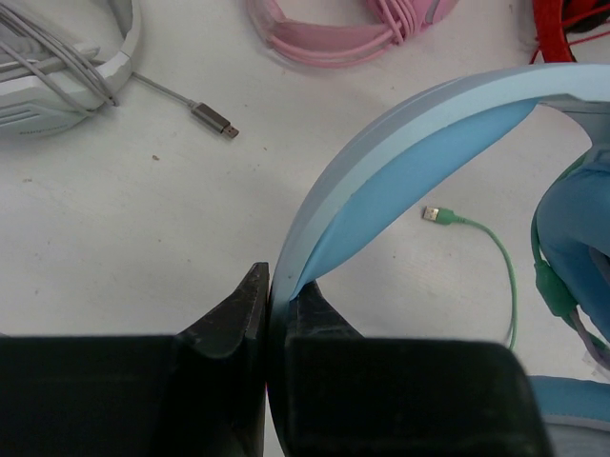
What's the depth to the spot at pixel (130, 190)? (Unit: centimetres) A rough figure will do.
36 centimetres.
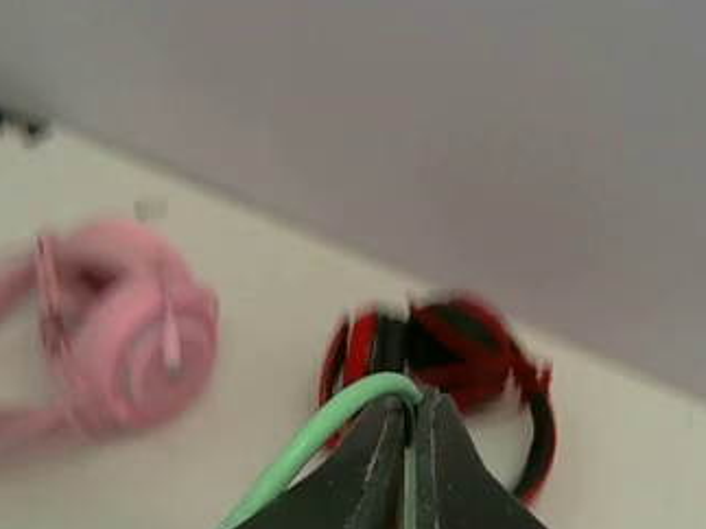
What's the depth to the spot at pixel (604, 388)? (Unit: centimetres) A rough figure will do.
68 centimetres.
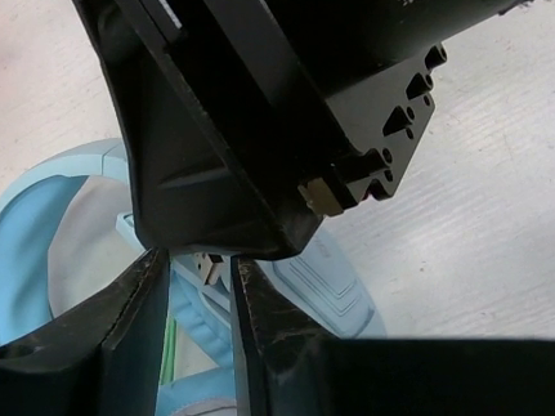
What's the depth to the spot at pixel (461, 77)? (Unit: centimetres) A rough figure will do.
28 centimetres.
